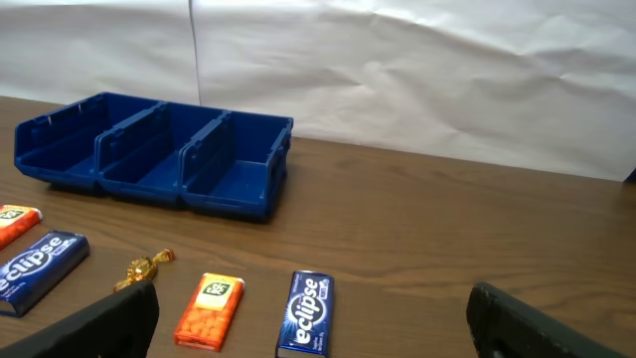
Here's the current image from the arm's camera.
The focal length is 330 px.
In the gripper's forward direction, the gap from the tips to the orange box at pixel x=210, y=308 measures 11.0 cm.
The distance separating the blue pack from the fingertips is 17.5 cm.
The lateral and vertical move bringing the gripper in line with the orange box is 8.9 cm left and 14.4 cm down.
